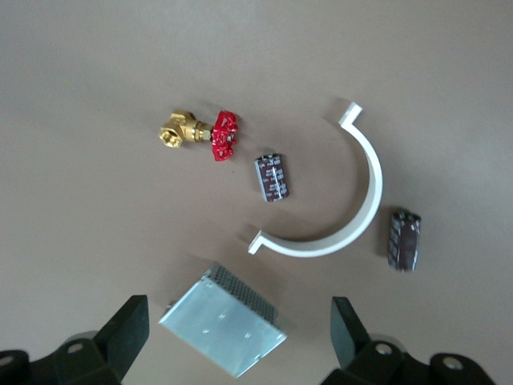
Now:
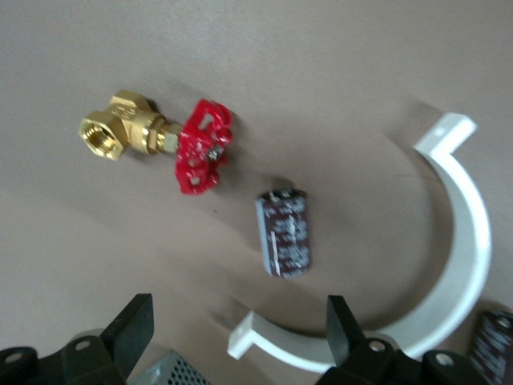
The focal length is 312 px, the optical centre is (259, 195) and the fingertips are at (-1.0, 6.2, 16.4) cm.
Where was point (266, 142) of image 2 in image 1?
[257, 129]
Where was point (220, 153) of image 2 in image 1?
[232, 137]
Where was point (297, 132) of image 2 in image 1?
[273, 121]
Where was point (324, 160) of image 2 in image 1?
[290, 135]
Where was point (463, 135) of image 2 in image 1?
[356, 114]
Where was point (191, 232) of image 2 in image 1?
[220, 185]
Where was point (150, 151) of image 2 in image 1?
[196, 140]
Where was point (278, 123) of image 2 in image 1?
[262, 118]
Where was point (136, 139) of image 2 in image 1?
[188, 135]
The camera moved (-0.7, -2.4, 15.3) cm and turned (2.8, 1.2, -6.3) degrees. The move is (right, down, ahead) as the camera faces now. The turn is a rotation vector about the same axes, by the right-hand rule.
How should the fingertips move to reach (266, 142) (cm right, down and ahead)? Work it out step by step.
Same point in image 1: (257, 129)
Lens distortion: small, but there's too little parallax to triangulate reliably
Depth by eye ≈ 18.8 cm
Right of the camera = (x - centre x) * depth / focal length = (266 - 259) * 18.8 / 312 = 0.4 cm
Down from the camera = (y - centre y) * depth / focal length = (142 - 195) * 18.8 / 312 = -3.2 cm
From the fingertips = (right, down, depth) - fingertips = (0.4, -3.2, 18.8) - (-1.0, 6.2, 16.4) = (1.4, -9.4, 2.4) cm
If I closed now, would that point be between the fingertips? no
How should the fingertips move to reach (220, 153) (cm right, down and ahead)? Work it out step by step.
Same point in image 1: (232, 137)
Lens distortion: small, but there's too little parallax to triangulate reliably
Depth by eye ≈ 17.1 cm
Right of the camera = (x - centre x) * depth / focal length = (220 - 259) * 17.1 / 312 = -2.1 cm
Down from the camera = (y - centre y) * depth / focal length = (153 - 195) * 17.1 / 312 = -2.3 cm
From the fingertips = (right, down, depth) - fingertips = (-2.1, -2.3, 17.1) - (-1.0, 6.2, 16.4) = (-1.1, -8.5, 0.7) cm
If I closed now, would that point be between the fingertips? no
